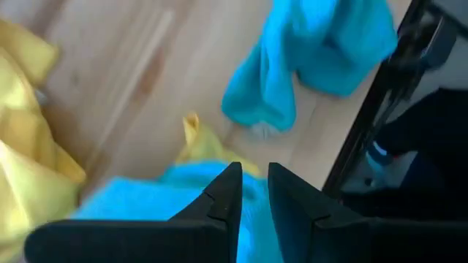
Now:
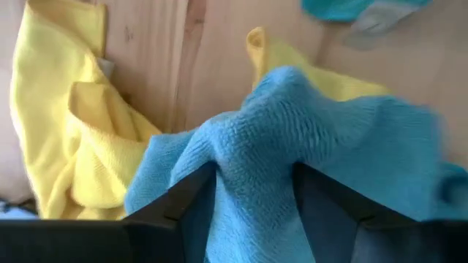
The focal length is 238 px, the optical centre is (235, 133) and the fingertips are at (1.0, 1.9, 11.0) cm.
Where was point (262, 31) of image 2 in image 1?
[197, 117]
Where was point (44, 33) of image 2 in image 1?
out of view
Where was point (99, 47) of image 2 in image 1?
[37, 79]
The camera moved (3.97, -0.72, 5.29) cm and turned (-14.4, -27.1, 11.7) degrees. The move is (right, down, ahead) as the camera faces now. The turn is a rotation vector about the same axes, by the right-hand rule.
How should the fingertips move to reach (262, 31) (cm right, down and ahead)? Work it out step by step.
In image 1: (197, 117)
Lens distortion: small
With the camera's turn undone = (197, 117) rotated by (14.4, 27.1, -11.7) degrees = (304, 49)
Disparity in x = 304 - 262 = 42 px
Pixels from centre = 304 - 235 = 69 px
Depth = (focal length * move right - pixels from centre * move ahead) / disparity = (238 * 3.97 - 69 * 5.29) / 42 = (944.86 - 365.01) / 42 = 579.85 / 42 = 13.8 cm
Right of the camera = (x - centre x) * depth / focal length = (262 - 235) * 13.8 / 238 = 1.6 cm
Down from the camera = (y - centre y) * depth / focal length = (31 - 133) * 13.8 / 238 = -5.9 cm
Offset = (right, down, depth) - fingertips = (1.6, -5.9, 13.8) - (1.0, 1.9, 11.0) = (0.6, -7.8, 2.8) cm
Between the fingers? no
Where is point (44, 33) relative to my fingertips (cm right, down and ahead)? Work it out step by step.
In image 1: out of view, so can't triangulate
Depth ~ 19.8 cm
Right of the camera ~ -16.1 cm
Down from the camera ~ -8.4 cm
Offset = (right, down, depth) - fingertips = (-16.1, -8.4, 19.8) - (1.0, 1.9, 11.0) = (-17.1, -10.3, 8.8) cm
Between the fingers? no
